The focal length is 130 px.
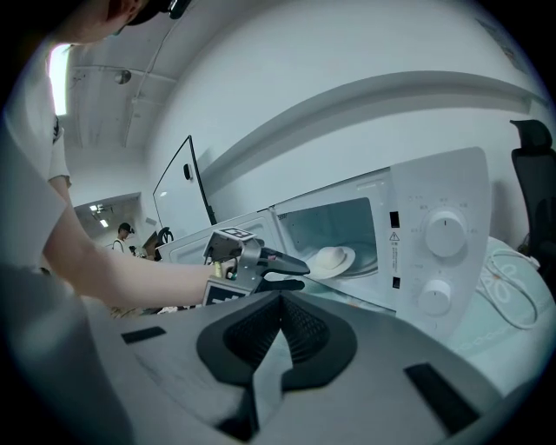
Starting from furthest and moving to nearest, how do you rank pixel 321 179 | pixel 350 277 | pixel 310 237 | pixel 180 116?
pixel 180 116 > pixel 321 179 > pixel 310 237 > pixel 350 277

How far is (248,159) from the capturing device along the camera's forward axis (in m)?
0.96

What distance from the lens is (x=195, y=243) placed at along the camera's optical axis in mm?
326

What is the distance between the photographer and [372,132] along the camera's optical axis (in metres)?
0.55

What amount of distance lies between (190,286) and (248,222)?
0.835 feet

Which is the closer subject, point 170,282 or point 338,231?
point 170,282

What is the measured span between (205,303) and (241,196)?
40.28 inches

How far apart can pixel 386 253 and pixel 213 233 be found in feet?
0.95

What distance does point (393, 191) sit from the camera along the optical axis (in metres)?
0.13

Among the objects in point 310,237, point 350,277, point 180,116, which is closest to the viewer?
point 350,277

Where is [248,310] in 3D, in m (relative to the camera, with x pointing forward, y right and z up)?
(0.071, -0.019, -0.054)

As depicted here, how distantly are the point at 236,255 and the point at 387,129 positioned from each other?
36.43 inches

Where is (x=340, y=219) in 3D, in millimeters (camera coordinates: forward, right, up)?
(515, 253, 13)

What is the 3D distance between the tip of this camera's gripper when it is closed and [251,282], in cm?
6.7

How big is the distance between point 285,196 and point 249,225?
56.4 cm

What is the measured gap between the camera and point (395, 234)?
14.4 centimetres

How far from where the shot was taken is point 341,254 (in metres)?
0.32

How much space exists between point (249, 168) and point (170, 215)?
105.2 cm

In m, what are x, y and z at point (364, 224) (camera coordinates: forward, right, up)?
(0.432, 0.313, -0.008)

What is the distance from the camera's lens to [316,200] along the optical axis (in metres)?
0.26

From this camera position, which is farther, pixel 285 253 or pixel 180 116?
pixel 180 116

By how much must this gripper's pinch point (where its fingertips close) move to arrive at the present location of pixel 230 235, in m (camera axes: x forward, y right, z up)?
(0.116, -0.078, 0.031)

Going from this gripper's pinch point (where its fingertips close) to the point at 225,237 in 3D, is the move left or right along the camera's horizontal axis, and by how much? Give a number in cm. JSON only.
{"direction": "left", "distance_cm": 8.8}

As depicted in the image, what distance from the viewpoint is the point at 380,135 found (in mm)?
537

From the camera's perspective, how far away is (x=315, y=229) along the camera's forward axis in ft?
1.71

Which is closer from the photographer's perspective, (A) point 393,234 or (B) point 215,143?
(A) point 393,234

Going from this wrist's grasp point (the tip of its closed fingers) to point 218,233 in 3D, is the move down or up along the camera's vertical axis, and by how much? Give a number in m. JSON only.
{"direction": "up", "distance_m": 0.033}
